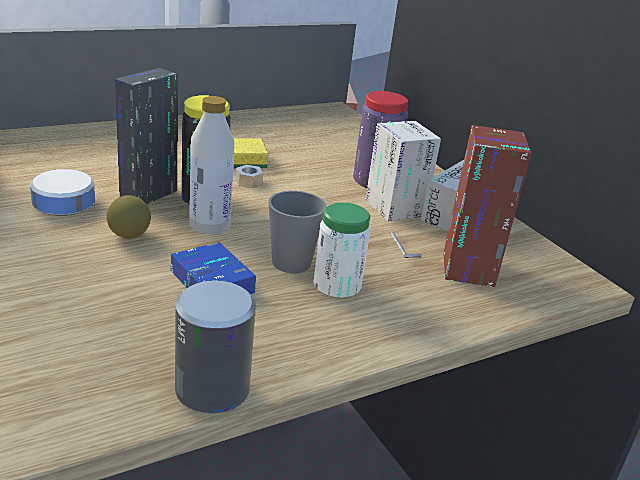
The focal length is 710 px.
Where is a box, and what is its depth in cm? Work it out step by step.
Pixel: (147, 134)
Opposite edges: (117, 136), (177, 136)
Size in pixels = 177 − 117 = 60 px
True size ≈ 8.8 cm
Distance = focal length × true size ÷ size in pixels = 710 × 8.8 ÷ 60 = 104.1 cm
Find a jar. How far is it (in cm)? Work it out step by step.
Pixel: (342, 250)
Opposite edges: (336, 297), (348, 203)
Size in pixels = √((348 − 336)² + (297 − 203)²) = 95 px
True size ≈ 11.4 cm
Distance = focal length × true size ÷ size in pixels = 710 × 11.4 ÷ 95 = 85.2 cm
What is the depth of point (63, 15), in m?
3.158
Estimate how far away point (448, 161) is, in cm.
143.9
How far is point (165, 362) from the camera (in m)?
0.746
